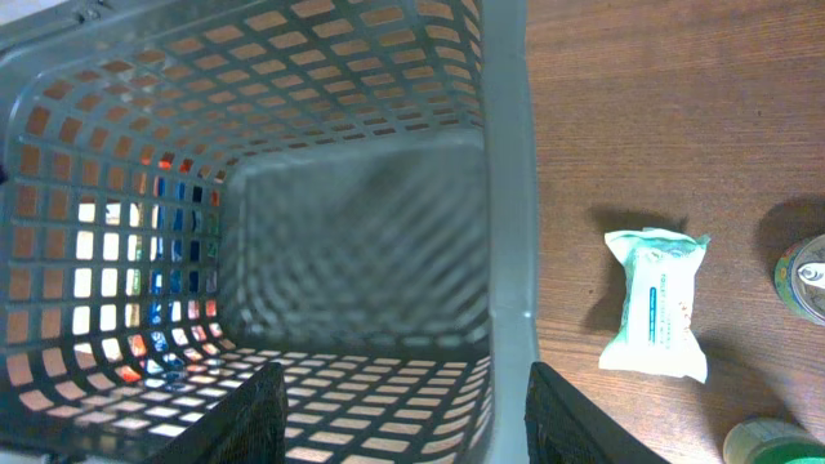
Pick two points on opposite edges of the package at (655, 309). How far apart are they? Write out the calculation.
True size ≈ 12.2 cm
Edges: (653, 373), (659, 229)
Apparent size = √((659 - 653)² + (373 - 229)²) = 144 px
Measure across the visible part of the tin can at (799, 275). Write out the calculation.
True size ≈ 5.8 cm
Edges: (799, 242), (799, 316)
Apparent size = 316 - 242 = 74 px
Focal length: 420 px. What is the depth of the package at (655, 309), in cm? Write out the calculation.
Distance = focal length × true size / apparent size = 420 × 12.2 / 144 = 35.6 cm
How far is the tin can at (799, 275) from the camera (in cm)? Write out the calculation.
Distance = focal length × true size / apparent size = 420 × 5.8 / 74 = 32.9 cm
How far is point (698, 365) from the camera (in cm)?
33.9
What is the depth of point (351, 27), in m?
0.288
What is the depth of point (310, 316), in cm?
48.0
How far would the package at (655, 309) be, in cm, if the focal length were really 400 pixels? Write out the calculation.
Distance = focal length × true size / apparent size = 400 × 12.2 / 144 = 33.9 cm
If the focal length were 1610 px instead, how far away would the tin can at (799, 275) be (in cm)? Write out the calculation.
Distance = focal length × true size / apparent size = 1610 × 5.8 / 74 = 126.2 cm
